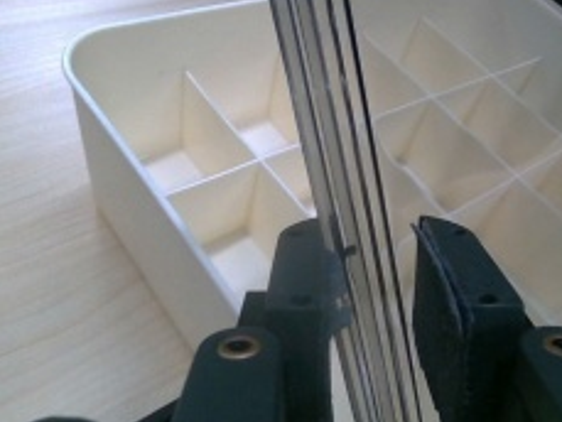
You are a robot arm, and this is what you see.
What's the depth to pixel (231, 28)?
Around 25.6 cm.
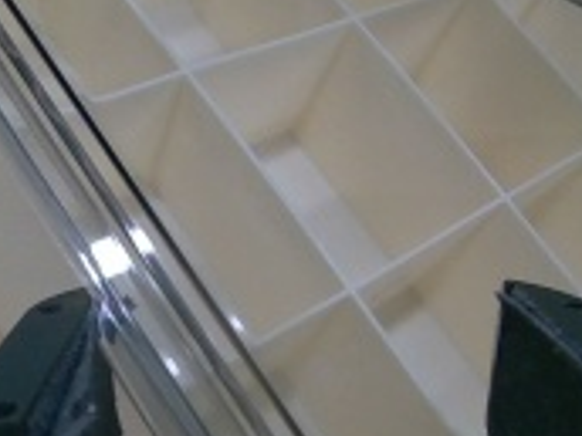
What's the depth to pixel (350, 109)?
Around 21.8 cm.
